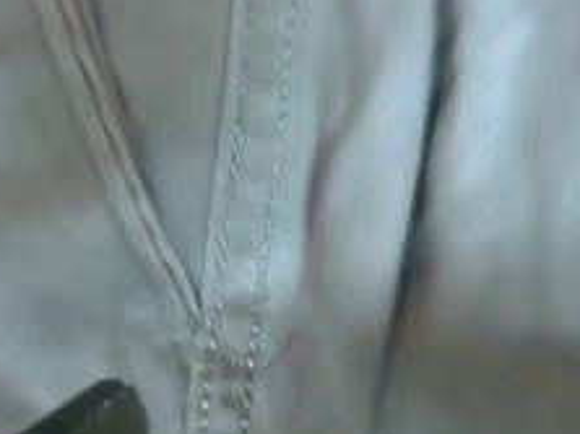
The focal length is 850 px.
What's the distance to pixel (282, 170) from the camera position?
roughly 12.8 centimetres
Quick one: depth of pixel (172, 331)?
roughly 13.3 centimetres
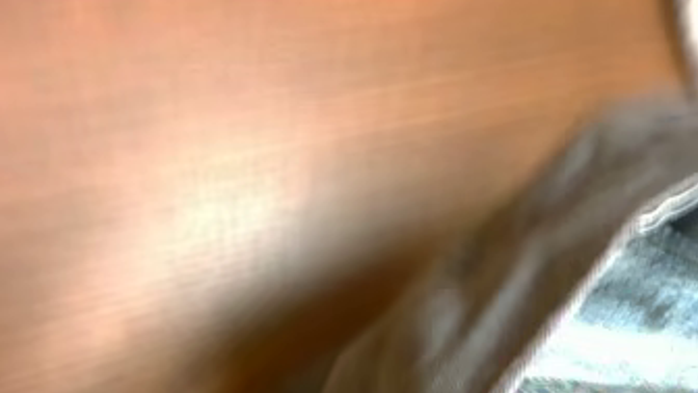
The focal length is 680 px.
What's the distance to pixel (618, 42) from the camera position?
roughly 46.4 centimetres
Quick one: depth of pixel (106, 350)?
roughly 32.7 centimetres
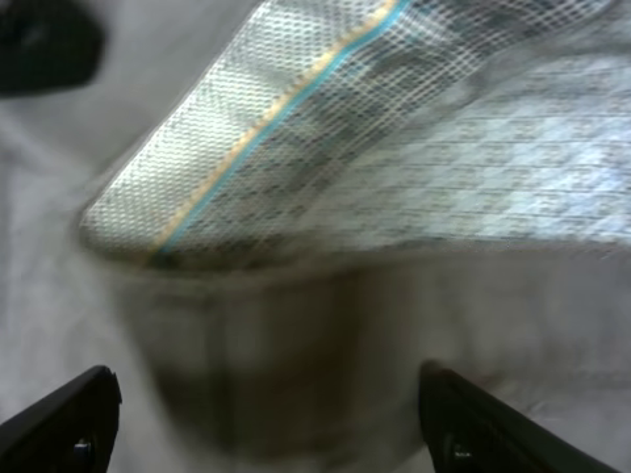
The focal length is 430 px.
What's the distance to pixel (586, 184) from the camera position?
roughly 11.2 centimetres
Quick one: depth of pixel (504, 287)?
roughly 12.3 centimetres
